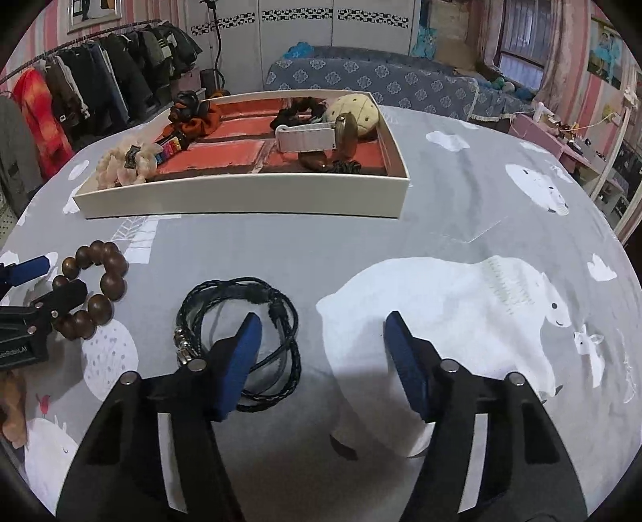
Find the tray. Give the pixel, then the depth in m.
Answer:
(245, 205), 0.171 m

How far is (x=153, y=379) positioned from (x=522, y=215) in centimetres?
28.5

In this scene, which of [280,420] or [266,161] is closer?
[280,420]

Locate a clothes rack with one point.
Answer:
[80, 84]

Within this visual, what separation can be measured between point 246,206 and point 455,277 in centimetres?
14.9

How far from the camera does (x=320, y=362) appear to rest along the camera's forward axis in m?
0.110

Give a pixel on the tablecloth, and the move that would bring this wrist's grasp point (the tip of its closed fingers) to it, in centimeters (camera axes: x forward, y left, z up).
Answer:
(482, 209), offset (4.9, -13.7, 7.6)

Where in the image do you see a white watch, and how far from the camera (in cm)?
(305, 137), 19.5 cm

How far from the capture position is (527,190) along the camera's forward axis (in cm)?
20.5

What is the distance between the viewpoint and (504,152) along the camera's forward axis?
26.3 cm

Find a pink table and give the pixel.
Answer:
(543,135)

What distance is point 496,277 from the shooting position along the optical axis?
5.24 inches

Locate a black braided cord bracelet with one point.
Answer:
(225, 293)

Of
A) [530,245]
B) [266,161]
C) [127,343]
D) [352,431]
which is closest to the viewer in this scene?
[352,431]

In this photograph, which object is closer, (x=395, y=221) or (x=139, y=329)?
(x=139, y=329)

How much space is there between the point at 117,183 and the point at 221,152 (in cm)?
13.7

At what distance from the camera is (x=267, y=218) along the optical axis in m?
0.174

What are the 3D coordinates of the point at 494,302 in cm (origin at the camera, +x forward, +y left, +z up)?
(12.3, -10.6, -2.9)

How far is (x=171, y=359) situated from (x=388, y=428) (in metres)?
0.113

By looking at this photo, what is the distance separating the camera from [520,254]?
145 millimetres

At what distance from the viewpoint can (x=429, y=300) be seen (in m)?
0.130

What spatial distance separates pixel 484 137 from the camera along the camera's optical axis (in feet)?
0.965

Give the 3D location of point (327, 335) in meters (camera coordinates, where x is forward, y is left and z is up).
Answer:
(0.119, -0.003, -0.040)
